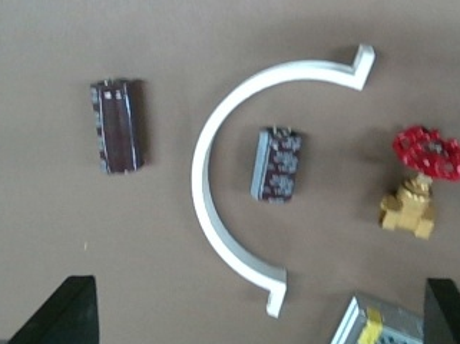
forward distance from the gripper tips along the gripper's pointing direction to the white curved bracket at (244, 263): 22.6 centimeters
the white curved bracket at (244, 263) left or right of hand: left
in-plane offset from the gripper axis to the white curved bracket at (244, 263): left by 2.7 centimeters, down by 7.6 centimeters
